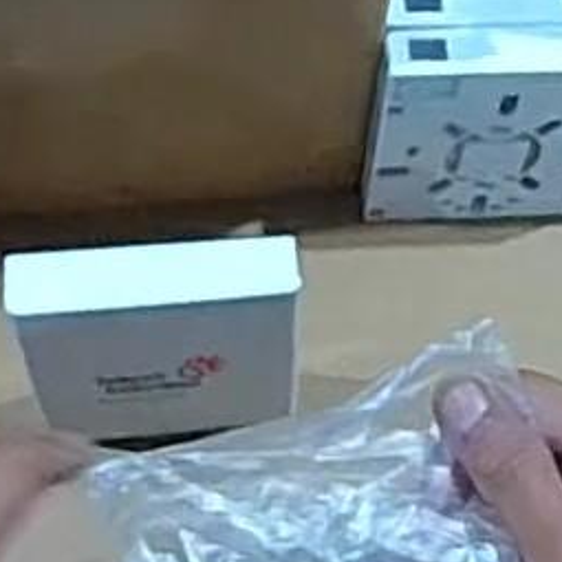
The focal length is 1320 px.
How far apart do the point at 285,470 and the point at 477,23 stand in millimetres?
174

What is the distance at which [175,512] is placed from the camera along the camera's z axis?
0.351 m

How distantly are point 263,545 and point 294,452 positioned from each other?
0.093 feet

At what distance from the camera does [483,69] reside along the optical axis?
17.19 inches

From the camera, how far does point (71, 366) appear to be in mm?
420

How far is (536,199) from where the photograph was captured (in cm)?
49.8

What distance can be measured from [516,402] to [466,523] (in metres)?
0.036

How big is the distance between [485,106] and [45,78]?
0.150 meters

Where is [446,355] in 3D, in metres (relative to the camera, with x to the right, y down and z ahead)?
(0.046, 0.021, 0.368)

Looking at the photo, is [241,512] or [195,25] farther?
[195,25]

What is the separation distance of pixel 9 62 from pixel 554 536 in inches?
8.89

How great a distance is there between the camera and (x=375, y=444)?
1.206 ft

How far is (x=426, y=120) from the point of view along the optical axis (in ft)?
1.489

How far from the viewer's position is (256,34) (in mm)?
459

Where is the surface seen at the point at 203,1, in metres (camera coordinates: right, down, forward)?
(-0.026, -0.095, 0.445)

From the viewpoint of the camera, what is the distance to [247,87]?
0.470m

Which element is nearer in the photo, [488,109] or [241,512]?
[241,512]

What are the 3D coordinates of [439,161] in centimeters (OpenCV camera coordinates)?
(5.7, -4.3, 47.3)

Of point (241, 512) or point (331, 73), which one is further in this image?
point (331, 73)

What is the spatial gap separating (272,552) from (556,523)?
7.3 centimetres

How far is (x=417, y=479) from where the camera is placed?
36.3 cm
